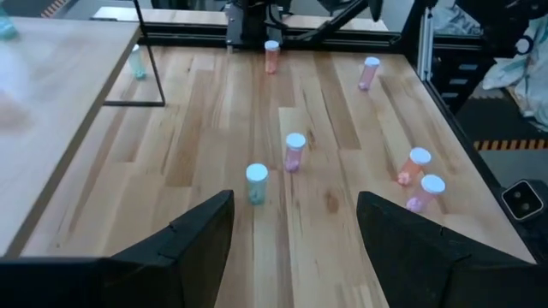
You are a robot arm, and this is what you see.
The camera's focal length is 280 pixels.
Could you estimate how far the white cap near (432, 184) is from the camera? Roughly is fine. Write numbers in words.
Thirty-four centimetres.
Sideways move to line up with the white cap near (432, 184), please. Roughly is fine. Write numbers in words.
Right eighteen centimetres.
